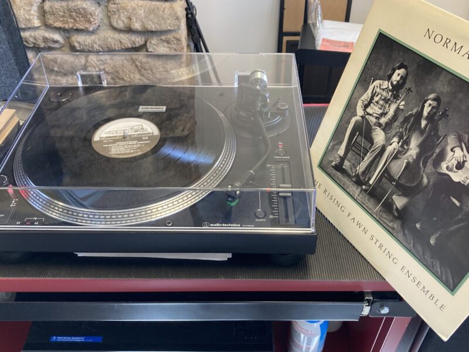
<question>what is distance of the vinyl record near column 124, row 154 to the camera
Answer in millimetres.</question>
<answer>I'd estimate 966 millimetres.</answer>
<question>Give the depth of the blue label with white text near column 75, row 339 relative to the camera. Answer in millimetres.</question>
<answer>It's roughly 1154 millimetres from the lens.</answer>
<question>What's the range from the camera to the record label near column 125, row 138, in millimetres?</question>
<answer>It's 993 millimetres away.</answer>
<question>Depth reading at the turntable foot near column 285, row 259, in millimetres?</question>
<answer>925 millimetres.</answer>
<question>Say which is more distant from the camera: the surface at column 50, row 3 or the surface at column 162, row 139.</question>
<answer>The farther one is the surface at column 50, row 3.</answer>
<question>How far apart are the surface at column 115, row 4 and the vinyl record near column 124, row 154 in real space, point to point, in millimetres?</question>
<answer>My estimate is 677 millimetres.</answer>
<question>Could you estimate how far the surface at column 115, row 4 is from the camera, in millimetres?</question>
<answer>Roughly 1535 millimetres from the viewpoint.</answer>
